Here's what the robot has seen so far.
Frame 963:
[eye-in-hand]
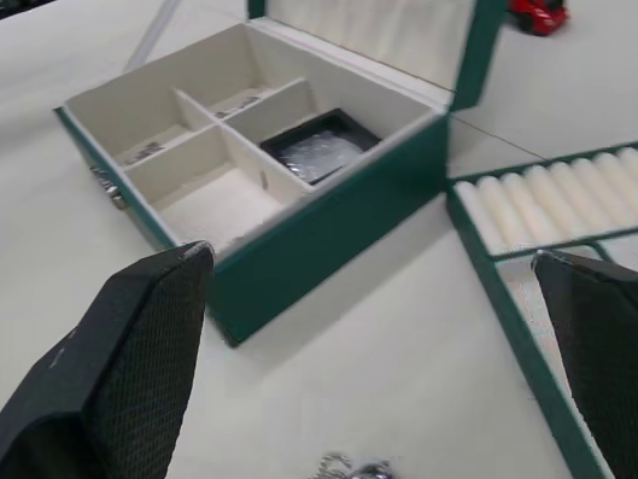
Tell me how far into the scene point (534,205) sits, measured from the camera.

Around 27 cm.

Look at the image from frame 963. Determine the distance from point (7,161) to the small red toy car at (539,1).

It comes to 49 cm.

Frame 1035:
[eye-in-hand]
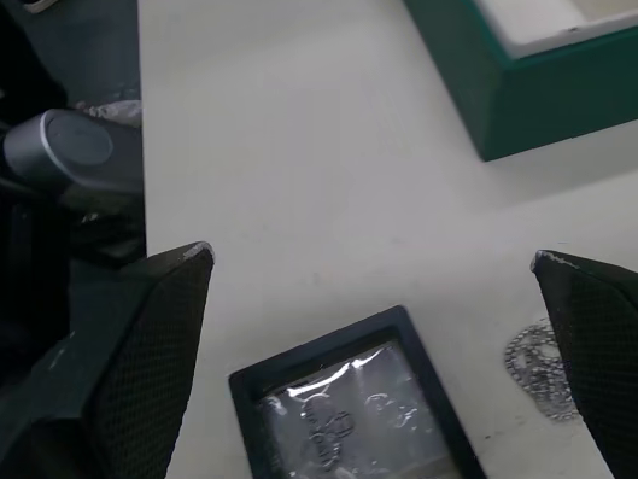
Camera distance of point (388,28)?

It's about 26 cm away.

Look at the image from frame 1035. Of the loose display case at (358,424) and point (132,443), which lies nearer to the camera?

Point (132,443).

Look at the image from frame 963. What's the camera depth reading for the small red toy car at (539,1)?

40 cm, roughly.

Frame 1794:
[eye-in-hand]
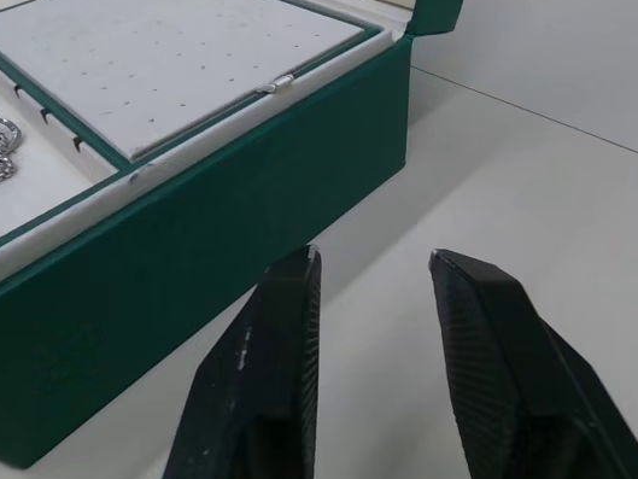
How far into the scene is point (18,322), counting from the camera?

It's roughly 11 cm from the lens.

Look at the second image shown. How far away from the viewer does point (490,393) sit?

It's about 17 cm away.

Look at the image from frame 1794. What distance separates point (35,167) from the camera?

It's roughly 21 cm from the lens.

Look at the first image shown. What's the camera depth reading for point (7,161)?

It's roughly 41 cm from the lens.

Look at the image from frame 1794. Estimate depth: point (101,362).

It's about 14 cm away.

